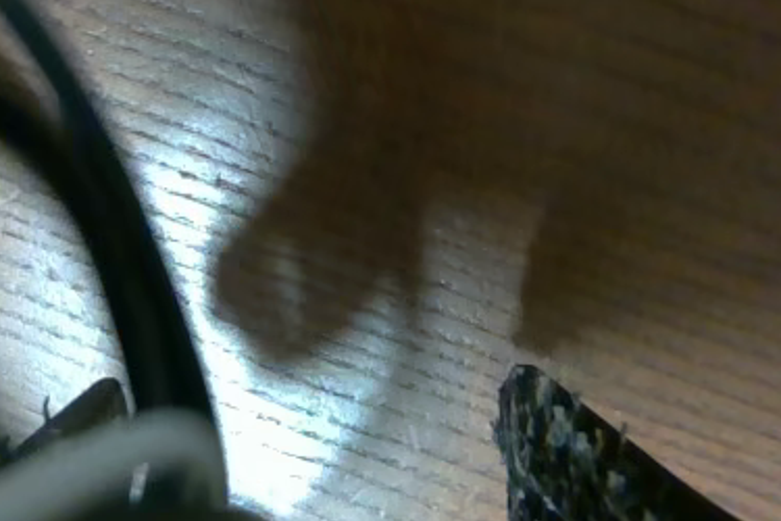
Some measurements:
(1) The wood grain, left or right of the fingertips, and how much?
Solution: Approximately 33 mm right.
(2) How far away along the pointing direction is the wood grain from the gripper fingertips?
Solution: 22 mm more.
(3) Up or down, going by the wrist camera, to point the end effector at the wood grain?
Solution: Looks like up.
